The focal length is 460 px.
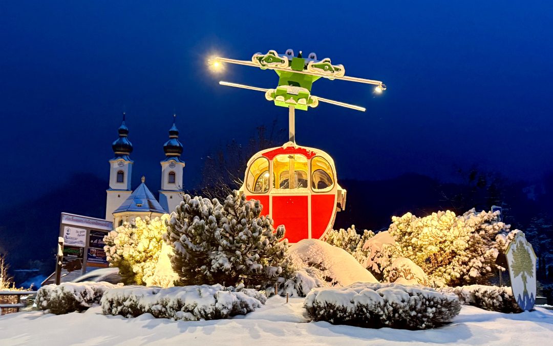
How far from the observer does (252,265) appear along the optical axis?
8.02 metres

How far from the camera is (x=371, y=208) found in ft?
159

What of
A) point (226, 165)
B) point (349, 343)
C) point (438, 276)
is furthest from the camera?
point (226, 165)

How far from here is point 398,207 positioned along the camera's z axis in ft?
165

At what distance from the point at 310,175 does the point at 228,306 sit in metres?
6.35

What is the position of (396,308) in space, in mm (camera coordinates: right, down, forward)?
(1468, 1660, 5672)

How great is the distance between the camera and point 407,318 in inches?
224

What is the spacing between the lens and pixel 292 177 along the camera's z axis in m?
12.5

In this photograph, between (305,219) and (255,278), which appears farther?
(305,219)

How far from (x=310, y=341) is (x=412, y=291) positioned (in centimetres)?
155

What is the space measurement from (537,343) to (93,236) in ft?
70.1

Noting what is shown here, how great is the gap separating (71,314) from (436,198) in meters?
50.0

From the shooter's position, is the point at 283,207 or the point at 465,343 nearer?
the point at 465,343

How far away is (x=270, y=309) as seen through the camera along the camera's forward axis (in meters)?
6.73

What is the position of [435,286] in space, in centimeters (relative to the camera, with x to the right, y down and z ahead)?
(344, 246, 999)

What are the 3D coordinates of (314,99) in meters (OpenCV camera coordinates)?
(1.13, -2.20, 13.87)

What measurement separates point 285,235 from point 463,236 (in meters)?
4.37

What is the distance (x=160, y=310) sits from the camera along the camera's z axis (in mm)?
6328

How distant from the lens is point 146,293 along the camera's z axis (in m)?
6.66

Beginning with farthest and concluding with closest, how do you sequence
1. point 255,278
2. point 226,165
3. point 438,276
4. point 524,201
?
point 524,201 > point 226,165 > point 438,276 > point 255,278

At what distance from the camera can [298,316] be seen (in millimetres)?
6387

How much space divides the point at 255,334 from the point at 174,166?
6812 cm

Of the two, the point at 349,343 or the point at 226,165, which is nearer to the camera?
the point at 349,343
